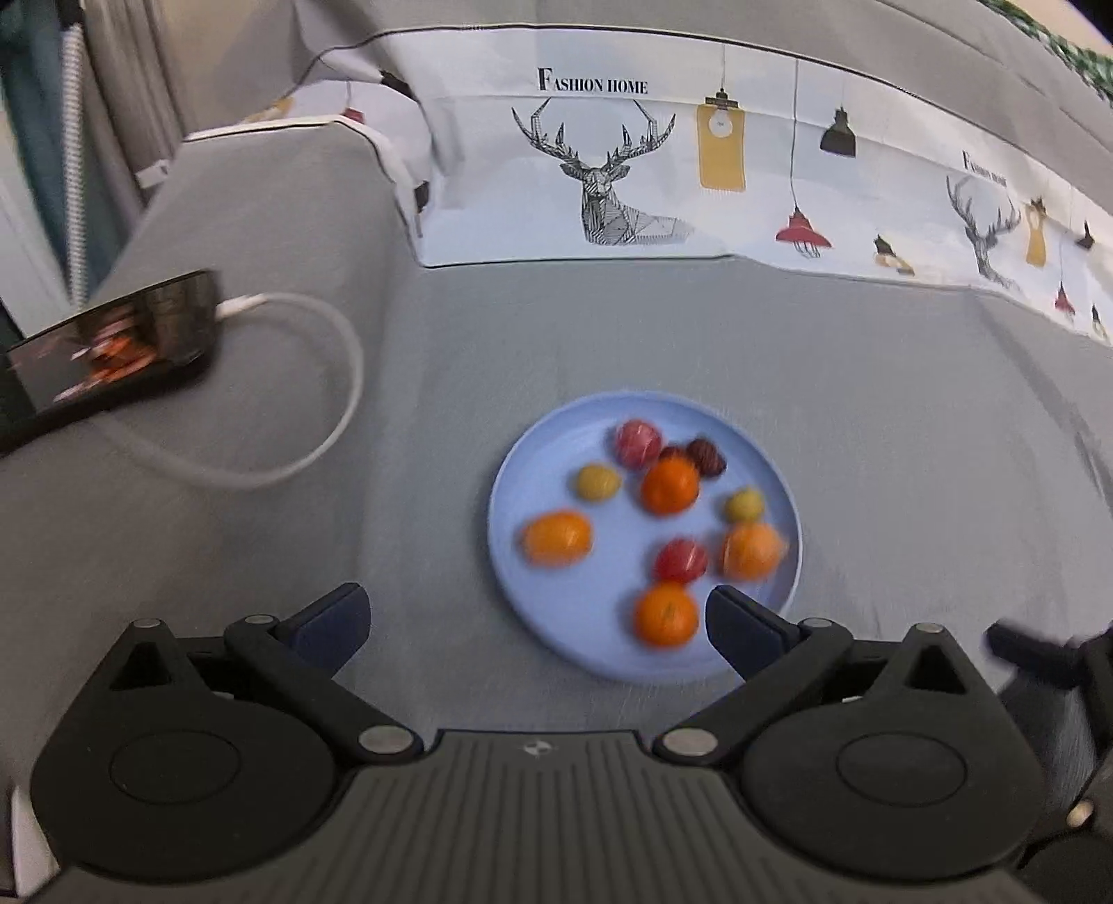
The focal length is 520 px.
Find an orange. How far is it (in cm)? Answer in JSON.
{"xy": [670, 485], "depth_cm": 31.5}
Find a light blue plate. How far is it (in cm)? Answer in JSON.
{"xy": [577, 607], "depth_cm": 29.6}
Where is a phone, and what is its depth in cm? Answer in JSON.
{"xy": [133, 346], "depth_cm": 18.6}
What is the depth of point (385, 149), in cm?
37.6
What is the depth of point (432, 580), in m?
0.307
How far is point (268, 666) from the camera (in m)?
0.075
